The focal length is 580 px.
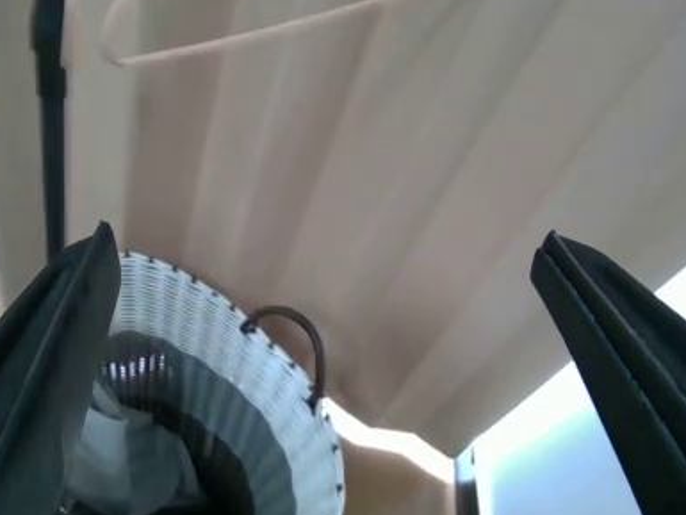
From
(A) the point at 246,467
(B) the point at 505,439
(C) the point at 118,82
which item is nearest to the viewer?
(C) the point at 118,82

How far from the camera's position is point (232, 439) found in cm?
89.0

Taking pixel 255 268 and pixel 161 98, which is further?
pixel 255 268

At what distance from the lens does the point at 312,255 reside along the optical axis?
36.03 inches

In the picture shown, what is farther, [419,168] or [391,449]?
[391,449]

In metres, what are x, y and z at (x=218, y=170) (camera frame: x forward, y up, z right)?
(0.794, 0.120, -0.173)

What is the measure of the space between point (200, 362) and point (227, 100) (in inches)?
14.74

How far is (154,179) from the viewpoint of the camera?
80.4 centimetres

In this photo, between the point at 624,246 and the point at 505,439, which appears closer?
the point at 624,246

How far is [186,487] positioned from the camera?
97.1cm

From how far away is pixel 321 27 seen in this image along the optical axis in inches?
25.77

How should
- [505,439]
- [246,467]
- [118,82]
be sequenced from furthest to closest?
[505,439], [246,467], [118,82]

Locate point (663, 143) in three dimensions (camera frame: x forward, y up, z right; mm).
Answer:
(717, 133, 374)

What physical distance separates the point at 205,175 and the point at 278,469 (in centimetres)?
42.2

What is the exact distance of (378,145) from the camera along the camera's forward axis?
2.524 feet

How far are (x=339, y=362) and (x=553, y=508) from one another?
0.435m

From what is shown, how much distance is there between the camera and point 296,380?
71.0 cm

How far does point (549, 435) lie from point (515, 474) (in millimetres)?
113

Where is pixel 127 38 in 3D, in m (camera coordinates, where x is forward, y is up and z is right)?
(0.659, 0.255, -0.251)

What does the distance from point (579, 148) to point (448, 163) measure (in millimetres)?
160

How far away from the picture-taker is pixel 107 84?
0.700 meters

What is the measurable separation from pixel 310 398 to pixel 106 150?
433mm

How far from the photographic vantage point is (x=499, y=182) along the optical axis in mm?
815
